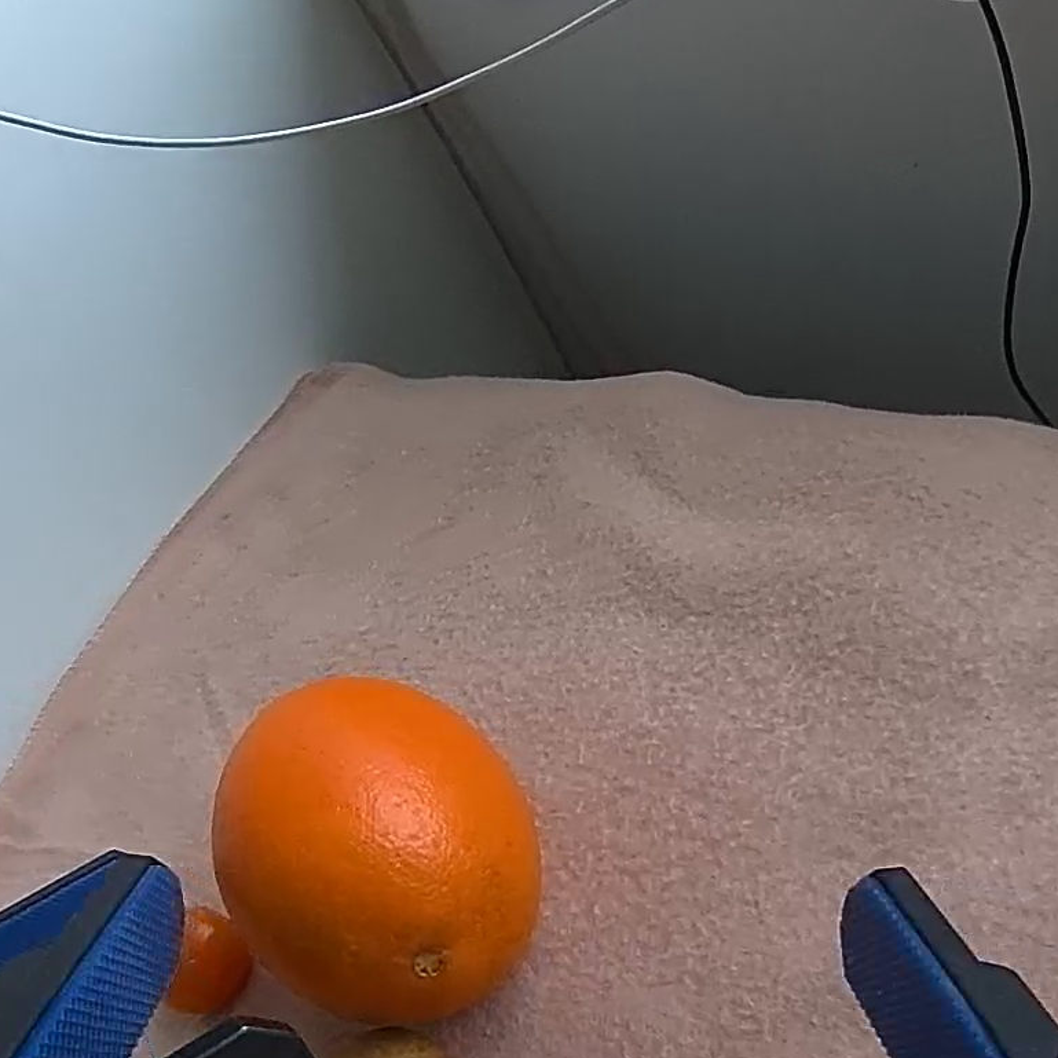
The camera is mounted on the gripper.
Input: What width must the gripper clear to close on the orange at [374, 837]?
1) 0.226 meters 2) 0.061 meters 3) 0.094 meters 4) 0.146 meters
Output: 2)
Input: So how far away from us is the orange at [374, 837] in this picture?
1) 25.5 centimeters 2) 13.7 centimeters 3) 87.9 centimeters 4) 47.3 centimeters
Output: 2)
